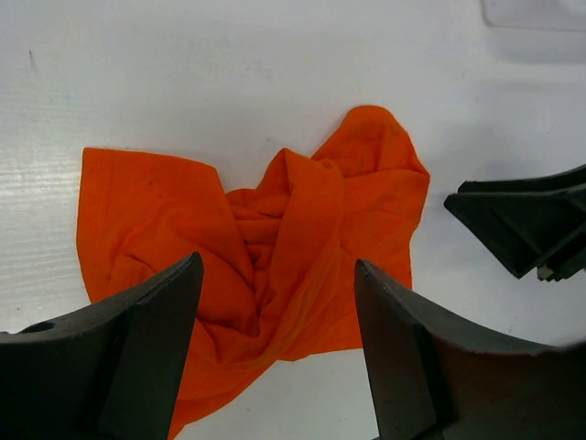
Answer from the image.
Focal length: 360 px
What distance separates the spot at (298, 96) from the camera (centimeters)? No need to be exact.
34 centimeters
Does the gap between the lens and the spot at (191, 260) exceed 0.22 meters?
no
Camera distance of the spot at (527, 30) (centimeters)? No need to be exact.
48 centimeters
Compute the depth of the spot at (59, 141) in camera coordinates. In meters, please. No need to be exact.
0.26 meters
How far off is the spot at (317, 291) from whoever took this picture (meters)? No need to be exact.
0.30 meters
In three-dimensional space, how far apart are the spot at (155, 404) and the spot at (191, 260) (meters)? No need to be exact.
0.05 meters
